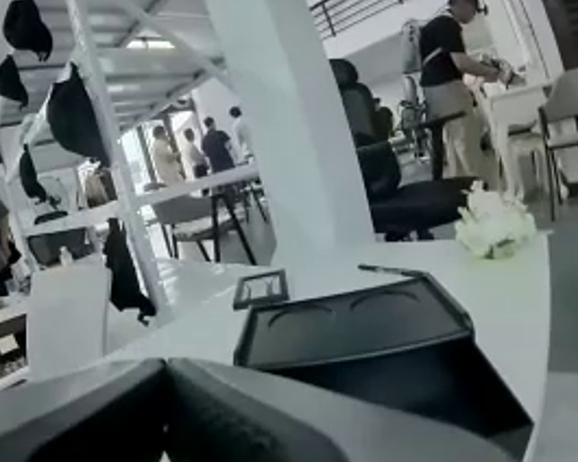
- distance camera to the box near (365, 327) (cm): 37.3
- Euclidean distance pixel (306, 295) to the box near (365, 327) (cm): 28.2
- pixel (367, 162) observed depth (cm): 157.1
